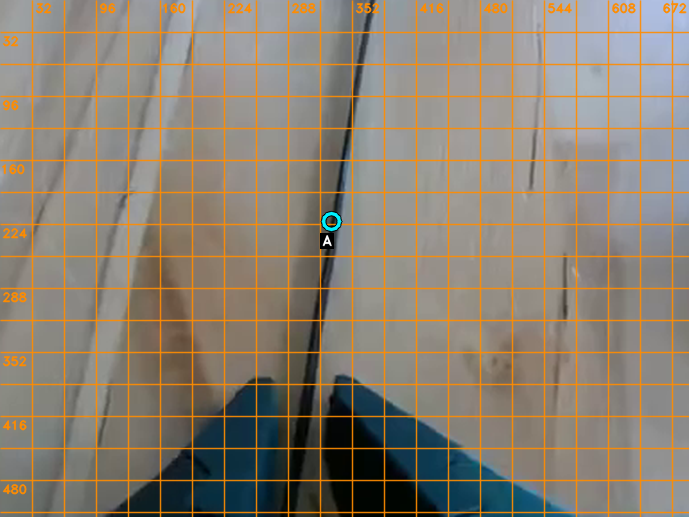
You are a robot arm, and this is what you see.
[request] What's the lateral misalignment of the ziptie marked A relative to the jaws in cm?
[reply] right: 0.4 centimeters
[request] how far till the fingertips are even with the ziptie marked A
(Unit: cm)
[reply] 2.1 centimeters
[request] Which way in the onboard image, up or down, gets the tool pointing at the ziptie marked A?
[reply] up
